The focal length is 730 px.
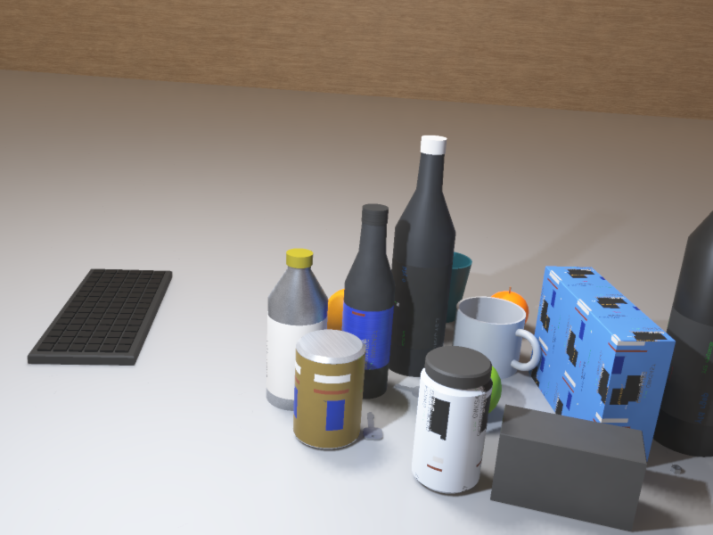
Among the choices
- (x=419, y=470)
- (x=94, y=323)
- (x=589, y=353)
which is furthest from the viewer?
(x=94, y=323)

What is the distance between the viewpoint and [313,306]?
2.649 ft

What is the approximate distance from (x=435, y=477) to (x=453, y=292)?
407mm

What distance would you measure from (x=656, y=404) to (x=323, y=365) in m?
0.34

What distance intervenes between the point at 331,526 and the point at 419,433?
122 mm

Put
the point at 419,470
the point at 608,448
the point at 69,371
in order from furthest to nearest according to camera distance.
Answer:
the point at 69,371 > the point at 419,470 > the point at 608,448

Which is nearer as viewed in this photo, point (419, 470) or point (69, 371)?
point (419, 470)

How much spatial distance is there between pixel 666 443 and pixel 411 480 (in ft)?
1.00

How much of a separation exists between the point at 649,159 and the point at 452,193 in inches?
37.30

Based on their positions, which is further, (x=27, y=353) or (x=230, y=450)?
(x=27, y=353)

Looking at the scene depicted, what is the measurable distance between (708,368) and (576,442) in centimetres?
19.8

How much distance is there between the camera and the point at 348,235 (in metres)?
1.47

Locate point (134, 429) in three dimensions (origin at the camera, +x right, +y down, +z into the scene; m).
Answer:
(-0.241, 0.175, 0.792)

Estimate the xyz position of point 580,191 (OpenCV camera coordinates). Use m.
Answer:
(0.596, -0.203, 1.941)

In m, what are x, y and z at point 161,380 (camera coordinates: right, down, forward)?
(-0.238, 0.138, 0.893)

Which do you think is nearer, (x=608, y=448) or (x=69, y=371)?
(x=608, y=448)

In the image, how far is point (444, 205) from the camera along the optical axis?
885mm

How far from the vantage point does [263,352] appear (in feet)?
3.20

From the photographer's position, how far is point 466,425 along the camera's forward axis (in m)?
0.69

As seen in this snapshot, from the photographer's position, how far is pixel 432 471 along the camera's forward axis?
711 millimetres

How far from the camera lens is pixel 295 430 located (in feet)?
2.59

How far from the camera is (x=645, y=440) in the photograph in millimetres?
768

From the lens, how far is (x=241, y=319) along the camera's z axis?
3.507 feet
